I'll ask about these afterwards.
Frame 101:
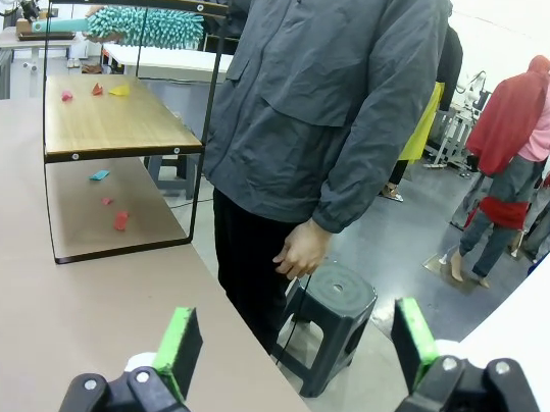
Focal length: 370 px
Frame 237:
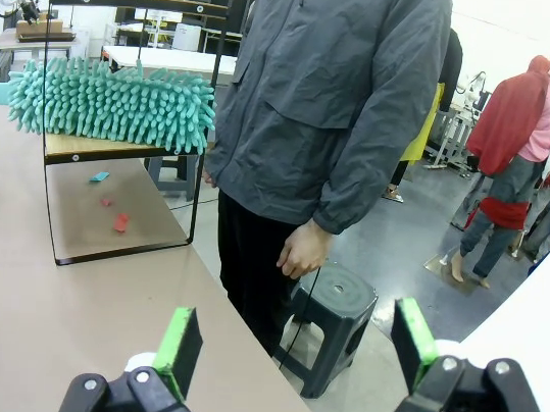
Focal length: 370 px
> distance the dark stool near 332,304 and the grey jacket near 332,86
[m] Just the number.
0.80
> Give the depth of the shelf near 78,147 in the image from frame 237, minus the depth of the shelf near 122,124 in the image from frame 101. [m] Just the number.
-0.09
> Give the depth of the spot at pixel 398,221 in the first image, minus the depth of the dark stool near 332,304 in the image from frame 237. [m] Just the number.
1.60
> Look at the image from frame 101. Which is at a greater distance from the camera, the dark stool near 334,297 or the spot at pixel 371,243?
spot at pixel 371,243
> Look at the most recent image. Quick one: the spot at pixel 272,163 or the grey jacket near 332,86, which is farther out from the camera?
spot at pixel 272,163
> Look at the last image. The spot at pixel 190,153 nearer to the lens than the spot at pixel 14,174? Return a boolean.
true
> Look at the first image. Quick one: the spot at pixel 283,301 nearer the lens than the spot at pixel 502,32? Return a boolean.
true
